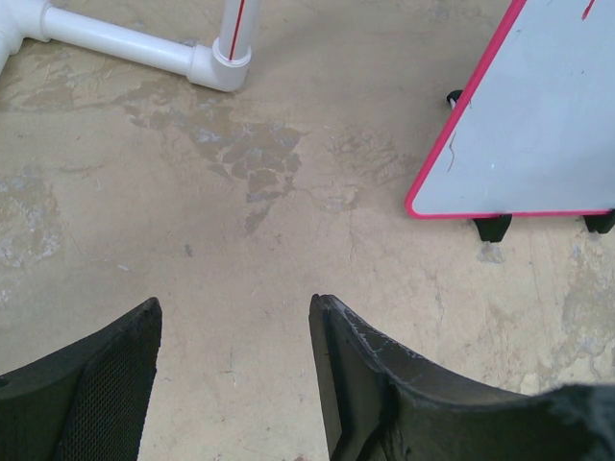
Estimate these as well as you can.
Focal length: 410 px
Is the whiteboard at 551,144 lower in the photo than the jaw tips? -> no
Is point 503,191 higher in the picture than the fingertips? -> yes
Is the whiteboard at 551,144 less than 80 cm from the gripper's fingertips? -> yes
